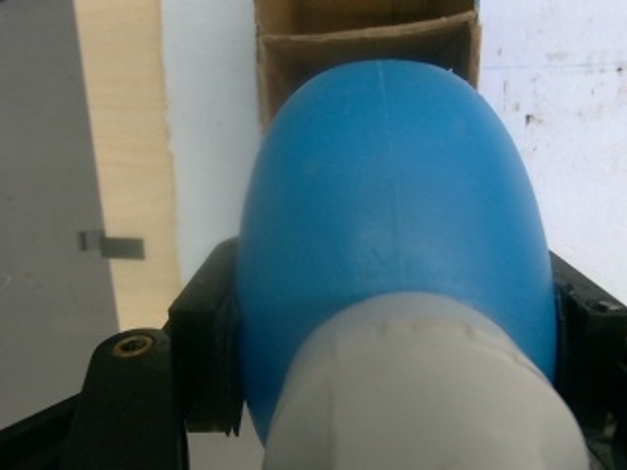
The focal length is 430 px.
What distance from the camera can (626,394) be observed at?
69mm

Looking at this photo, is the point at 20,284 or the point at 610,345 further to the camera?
the point at 20,284

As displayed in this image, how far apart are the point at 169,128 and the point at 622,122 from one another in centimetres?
38.0

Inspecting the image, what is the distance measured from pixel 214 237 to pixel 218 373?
1.089 feet

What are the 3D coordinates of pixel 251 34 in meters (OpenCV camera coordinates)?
(-0.051, -0.168, 0.356)

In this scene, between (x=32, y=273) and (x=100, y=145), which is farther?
(x=32, y=273)

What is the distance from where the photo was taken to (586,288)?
7.9 centimetres

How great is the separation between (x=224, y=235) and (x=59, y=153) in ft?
2.885

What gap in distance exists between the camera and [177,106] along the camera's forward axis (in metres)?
0.378

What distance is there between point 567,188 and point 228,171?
0.952ft

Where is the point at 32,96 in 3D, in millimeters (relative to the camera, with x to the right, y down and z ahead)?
(-674, -332, 1047)

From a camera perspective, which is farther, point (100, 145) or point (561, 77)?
point (100, 145)

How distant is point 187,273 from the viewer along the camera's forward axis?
0.409 m

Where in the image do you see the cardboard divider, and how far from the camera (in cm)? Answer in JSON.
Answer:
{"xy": [359, 46], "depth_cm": 19.5}

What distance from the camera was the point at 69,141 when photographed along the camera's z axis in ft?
3.451

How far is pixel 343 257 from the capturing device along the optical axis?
0.070m

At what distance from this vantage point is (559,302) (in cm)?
8.0

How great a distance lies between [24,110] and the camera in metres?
1.057
